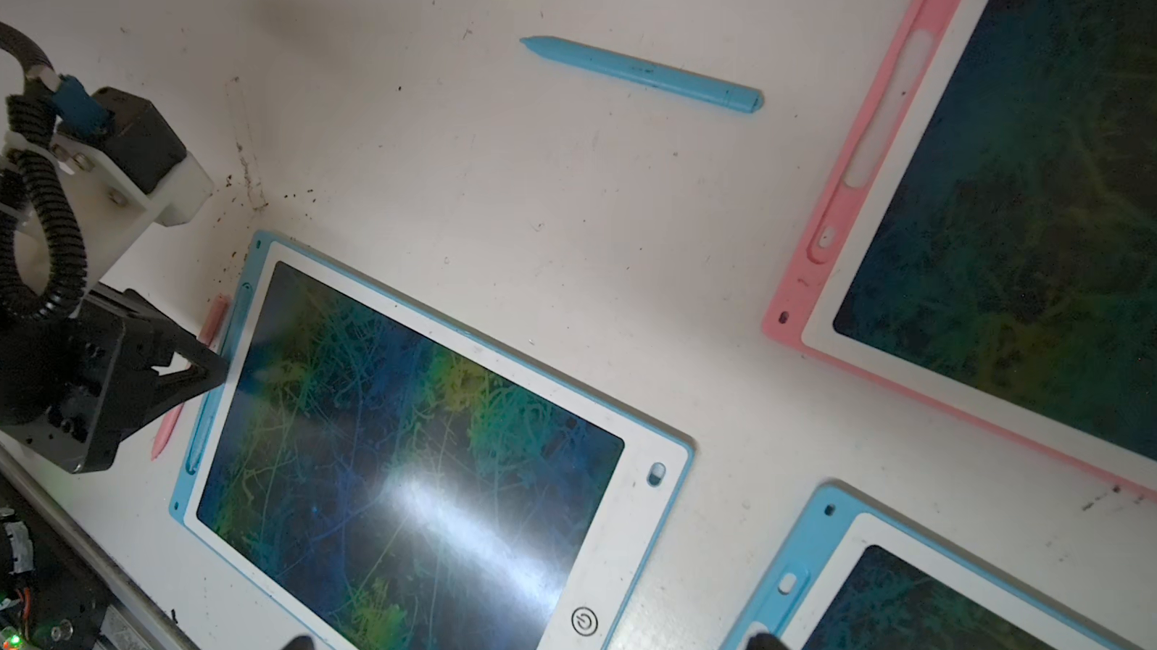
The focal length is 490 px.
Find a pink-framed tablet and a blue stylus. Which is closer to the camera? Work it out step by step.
Pink-framed tablet: pixel (1000, 269), depth ~ 18.3 cm
Blue stylus: pixel (728, 95), depth ~ 21.7 cm
Comparison: 18.3 < 21.7
Closer to the camera: pink-framed tablet
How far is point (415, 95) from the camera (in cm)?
26.7
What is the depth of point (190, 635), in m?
0.332
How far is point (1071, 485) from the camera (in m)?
0.179
